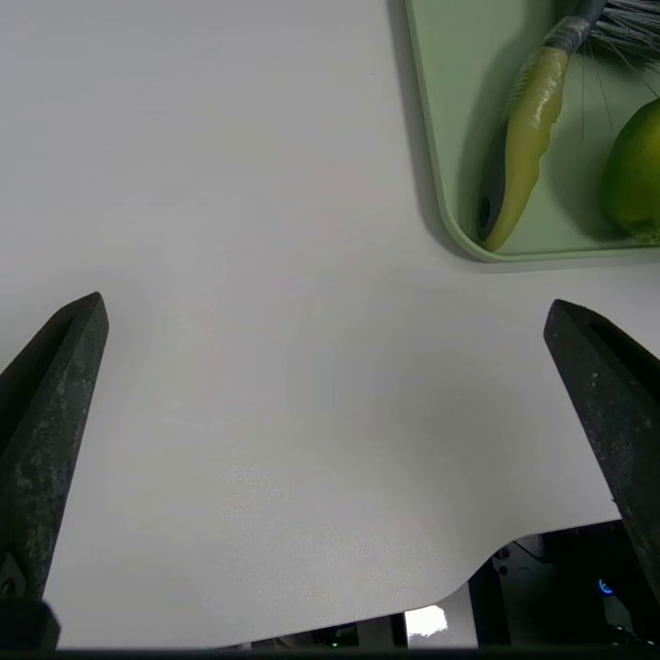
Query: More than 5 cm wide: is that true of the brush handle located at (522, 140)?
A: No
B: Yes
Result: A: No
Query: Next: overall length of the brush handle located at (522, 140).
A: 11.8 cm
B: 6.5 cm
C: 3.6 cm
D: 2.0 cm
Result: A: 11.8 cm
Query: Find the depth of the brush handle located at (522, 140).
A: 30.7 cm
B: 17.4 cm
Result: A: 30.7 cm
